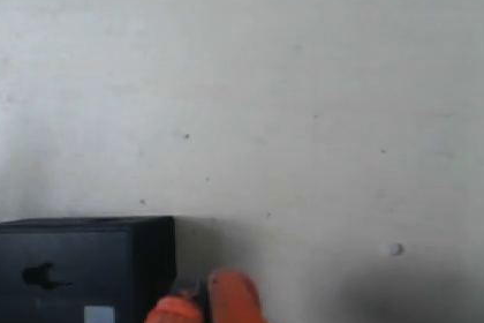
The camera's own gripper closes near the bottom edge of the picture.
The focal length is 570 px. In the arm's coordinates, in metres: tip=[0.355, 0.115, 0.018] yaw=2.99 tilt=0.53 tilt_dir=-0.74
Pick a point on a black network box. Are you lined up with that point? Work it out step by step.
Black network box: pixel (68, 287)
Where the gripper would land: (262, 278)
Gap right in the image ≈ -0.039 m
Gap up in the image ≈ 0.000 m
Image right, in the arm's axes = (cos(yaw), sin(yaw)) = (cos(2.99), sin(2.99)) = (-0.989, 0.151)
Image up, in the arm's axes = (-sin(yaw), cos(yaw)) = (-0.151, -0.989)
Move = gap right × image right + gap up × image up = -0.039 × (-0.989, 0.151) + 0.000 × (-0.151, -0.989) = (0.039, -0.006) m
Goal = tip + move = (0.355, 0.115) + (0.039, -0.006) = (0.394, 0.109) m
Length of the move = √(0.039² + (-0.006)²) = 0.039 m
Lined up (within 0.02 m)? 0.039 ≥ 0.02, so no
